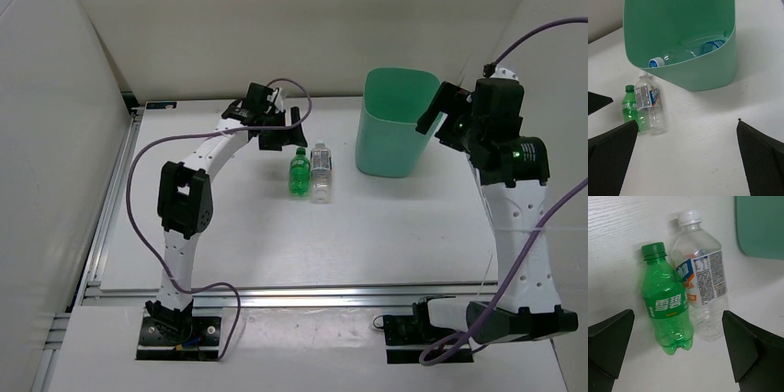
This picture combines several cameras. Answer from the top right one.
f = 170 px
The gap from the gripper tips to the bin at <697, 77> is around 0.231 m.
